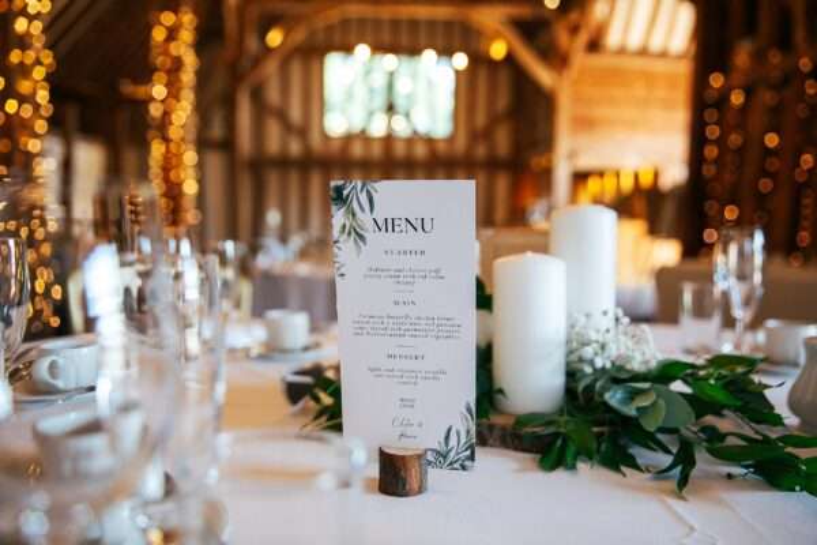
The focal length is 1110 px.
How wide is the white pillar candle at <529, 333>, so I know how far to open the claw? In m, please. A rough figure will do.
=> Looks like 0.06 m.
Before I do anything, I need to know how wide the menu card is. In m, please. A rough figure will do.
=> Just about 0.11 m.
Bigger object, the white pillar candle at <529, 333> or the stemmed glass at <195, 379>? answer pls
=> Looks like the stemmed glass.
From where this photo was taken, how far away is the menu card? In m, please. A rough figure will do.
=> Roughly 0.87 m.
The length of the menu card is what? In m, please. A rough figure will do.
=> around 0.22 m
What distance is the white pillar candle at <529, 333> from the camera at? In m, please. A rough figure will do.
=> Roughly 0.93 m from the viewpoint.
